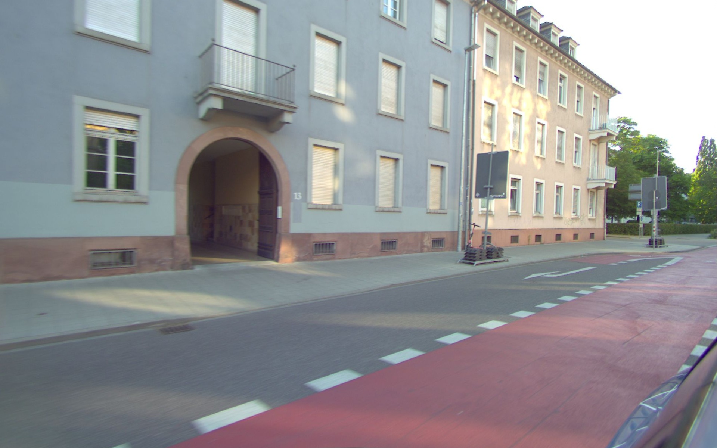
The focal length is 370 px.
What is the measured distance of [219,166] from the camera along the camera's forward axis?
1560cm

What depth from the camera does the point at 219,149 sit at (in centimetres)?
1419

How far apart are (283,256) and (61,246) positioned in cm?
518

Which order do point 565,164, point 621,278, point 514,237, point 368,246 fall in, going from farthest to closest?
point 565,164, point 514,237, point 368,246, point 621,278

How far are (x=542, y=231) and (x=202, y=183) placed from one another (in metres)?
18.9

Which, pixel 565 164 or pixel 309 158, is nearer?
pixel 309 158

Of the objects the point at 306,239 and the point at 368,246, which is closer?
the point at 306,239

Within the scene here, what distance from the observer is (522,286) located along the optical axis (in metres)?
8.60

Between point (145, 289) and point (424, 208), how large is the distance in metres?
10.7

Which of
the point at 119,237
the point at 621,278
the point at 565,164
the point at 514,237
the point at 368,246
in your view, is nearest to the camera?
the point at 119,237

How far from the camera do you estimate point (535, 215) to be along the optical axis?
21386mm

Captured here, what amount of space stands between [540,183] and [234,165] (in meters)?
17.6

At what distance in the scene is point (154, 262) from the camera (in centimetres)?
880

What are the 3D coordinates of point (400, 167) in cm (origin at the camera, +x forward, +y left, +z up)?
(1416, -177, 193)

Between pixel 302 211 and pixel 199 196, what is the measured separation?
835cm

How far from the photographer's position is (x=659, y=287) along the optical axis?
8.43 m

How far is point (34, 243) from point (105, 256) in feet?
4.13

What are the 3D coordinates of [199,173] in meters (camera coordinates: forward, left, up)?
(17.50, 7.26, 2.10)

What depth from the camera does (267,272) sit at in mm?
9438

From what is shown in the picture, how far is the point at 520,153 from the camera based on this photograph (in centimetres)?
2014

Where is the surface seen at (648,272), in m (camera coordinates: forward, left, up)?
(10.78, -8.59, -1.48)

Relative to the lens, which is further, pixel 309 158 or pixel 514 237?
pixel 514 237

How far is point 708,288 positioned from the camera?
8.33 meters
